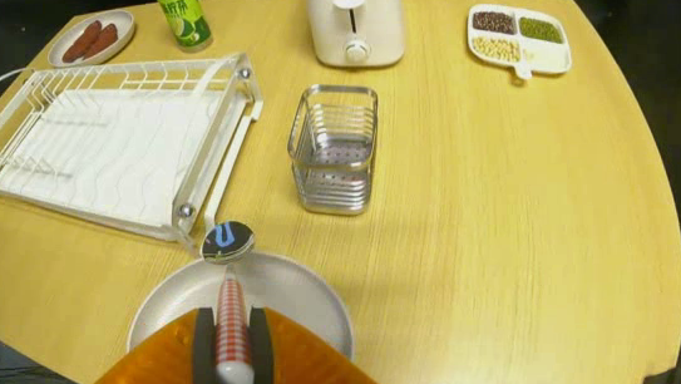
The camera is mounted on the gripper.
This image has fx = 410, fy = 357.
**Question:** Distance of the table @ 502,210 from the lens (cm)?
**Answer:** approx. 38.0 centimeters

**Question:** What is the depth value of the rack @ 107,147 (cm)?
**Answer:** approx. 47.7 centimeters

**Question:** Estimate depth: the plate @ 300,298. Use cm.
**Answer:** approx. 33.6 centimeters

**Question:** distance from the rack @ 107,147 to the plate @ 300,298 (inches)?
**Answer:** approx. 13.8 inches

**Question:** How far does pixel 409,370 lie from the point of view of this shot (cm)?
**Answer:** approx. 29.9 centimeters

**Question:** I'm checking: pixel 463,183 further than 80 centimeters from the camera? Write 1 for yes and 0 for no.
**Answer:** 0

